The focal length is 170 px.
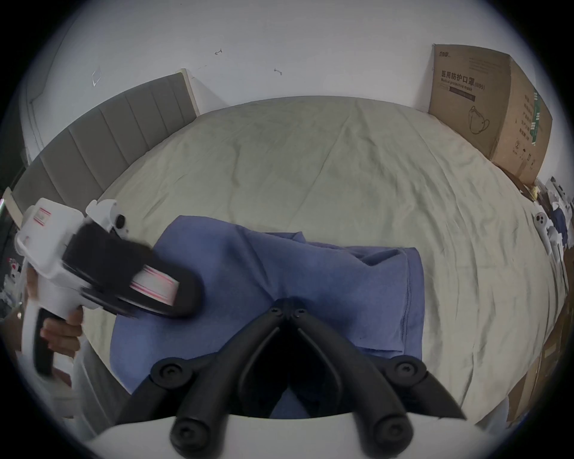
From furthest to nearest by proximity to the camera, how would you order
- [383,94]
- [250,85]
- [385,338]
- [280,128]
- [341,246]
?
1. [250,85]
2. [383,94]
3. [280,128]
4. [341,246]
5. [385,338]

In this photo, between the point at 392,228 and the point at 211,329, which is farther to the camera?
the point at 392,228

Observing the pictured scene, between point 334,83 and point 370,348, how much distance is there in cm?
109.7

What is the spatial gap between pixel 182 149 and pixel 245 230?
0.443 metres

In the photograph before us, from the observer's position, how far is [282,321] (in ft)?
0.270

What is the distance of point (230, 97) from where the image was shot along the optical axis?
822 millimetres

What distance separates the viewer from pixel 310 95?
0.778 m

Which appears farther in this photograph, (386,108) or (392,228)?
(386,108)

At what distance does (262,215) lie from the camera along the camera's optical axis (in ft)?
0.607

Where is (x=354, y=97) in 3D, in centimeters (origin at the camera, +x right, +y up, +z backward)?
(37.5, 73.5, -70.6)

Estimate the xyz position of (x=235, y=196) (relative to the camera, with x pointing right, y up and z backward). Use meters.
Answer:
(-0.067, 0.044, -0.214)

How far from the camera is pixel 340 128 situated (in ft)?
1.116

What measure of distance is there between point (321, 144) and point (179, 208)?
263mm

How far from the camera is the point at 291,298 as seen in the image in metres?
0.109

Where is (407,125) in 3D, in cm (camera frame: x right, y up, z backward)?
(37.2, 32.2, -37.1)

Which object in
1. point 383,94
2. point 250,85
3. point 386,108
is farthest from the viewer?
point 250,85

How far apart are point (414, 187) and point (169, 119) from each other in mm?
1100

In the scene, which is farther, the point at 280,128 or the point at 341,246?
the point at 280,128

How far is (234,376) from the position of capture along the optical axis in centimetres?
4.3

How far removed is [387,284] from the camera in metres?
0.100

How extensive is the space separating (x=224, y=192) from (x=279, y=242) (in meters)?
0.141

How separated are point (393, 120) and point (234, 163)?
1.659ft

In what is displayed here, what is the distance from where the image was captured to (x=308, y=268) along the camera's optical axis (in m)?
0.111
